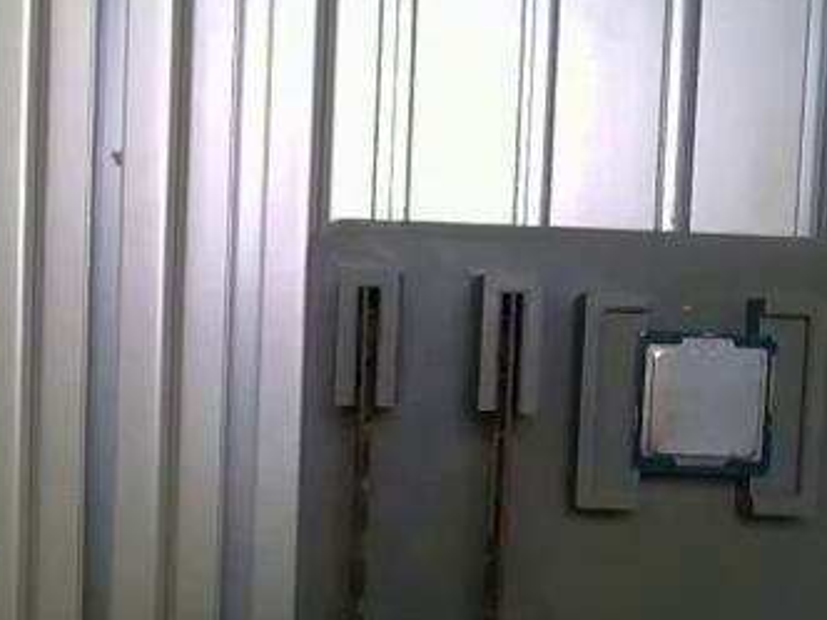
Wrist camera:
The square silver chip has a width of 3.3 centimeters.
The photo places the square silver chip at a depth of 25.6 centimeters.
